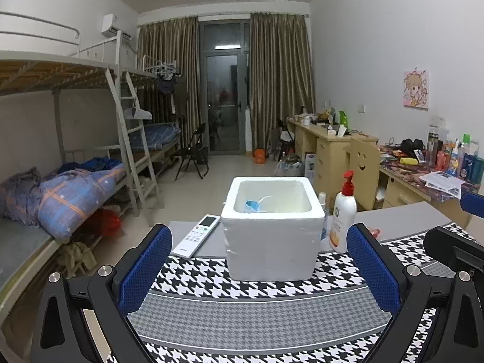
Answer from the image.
1. A speaker who always confuses left and right asks for 'the left one' of the white remote and the white pump bottle at (x=343, y=216) in this picture. Which do they actually want, the white pump bottle at (x=343, y=216) or the white remote?
the white pump bottle
2. If the white pump bottle at (x=343, y=216) is to end up where the white remote is now, must it go left or right in the camera view?
left
